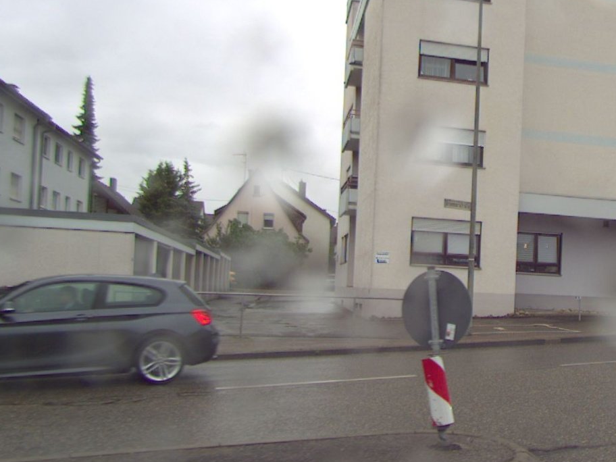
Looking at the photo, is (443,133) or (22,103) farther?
(22,103)

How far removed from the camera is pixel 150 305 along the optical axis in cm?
927

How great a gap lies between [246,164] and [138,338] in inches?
2256

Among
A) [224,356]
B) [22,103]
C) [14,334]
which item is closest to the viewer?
[14,334]

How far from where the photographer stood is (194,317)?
943 cm

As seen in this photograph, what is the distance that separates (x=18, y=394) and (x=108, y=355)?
3.46 feet

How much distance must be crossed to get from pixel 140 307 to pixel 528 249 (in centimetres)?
1809

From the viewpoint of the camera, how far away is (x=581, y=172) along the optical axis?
24248 millimetres

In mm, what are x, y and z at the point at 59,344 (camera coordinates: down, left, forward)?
(1366, 3017, 8920)

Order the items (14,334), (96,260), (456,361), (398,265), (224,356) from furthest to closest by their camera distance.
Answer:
(398,265) > (96,260) > (224,356) > (14,334) > (456,361)

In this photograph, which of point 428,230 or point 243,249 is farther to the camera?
point 243,249

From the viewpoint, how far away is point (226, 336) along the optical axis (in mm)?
9527

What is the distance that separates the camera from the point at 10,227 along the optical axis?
1501 cm

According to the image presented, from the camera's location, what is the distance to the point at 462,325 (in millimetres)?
4932

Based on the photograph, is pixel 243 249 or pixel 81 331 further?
pixel 243 249

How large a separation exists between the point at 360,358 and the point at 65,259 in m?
11.3

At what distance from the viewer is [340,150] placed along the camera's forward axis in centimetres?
3440

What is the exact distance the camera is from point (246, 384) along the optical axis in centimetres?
894

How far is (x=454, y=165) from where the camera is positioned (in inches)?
876

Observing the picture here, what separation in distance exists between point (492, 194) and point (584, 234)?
4.81 metres

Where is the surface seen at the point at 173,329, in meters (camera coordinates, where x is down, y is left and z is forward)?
(1.27, 1.75, 9.31)

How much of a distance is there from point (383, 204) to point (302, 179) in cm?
5121

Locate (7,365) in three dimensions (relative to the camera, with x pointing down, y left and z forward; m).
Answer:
(1.58, 3.55, 8.76)
